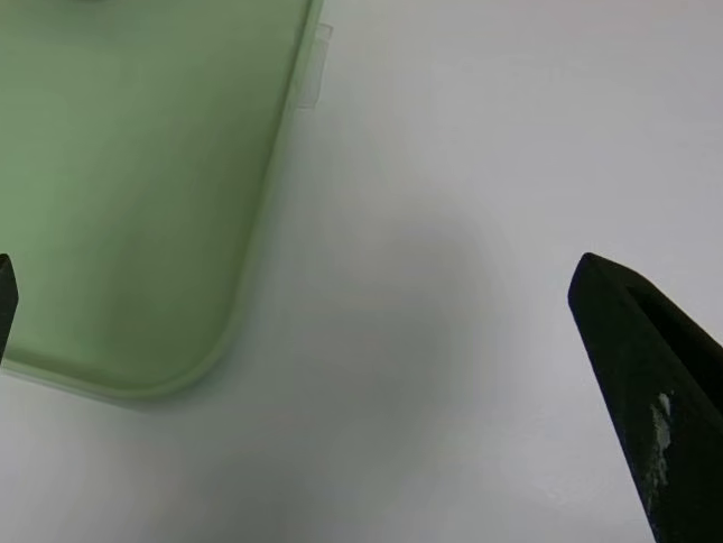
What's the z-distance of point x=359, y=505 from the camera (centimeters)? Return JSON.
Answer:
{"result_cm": 22.0}
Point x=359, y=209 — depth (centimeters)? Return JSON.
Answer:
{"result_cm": 24.1}
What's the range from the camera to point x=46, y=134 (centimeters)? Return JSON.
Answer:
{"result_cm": 24.7}
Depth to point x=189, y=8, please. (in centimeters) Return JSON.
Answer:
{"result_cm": 25.7}
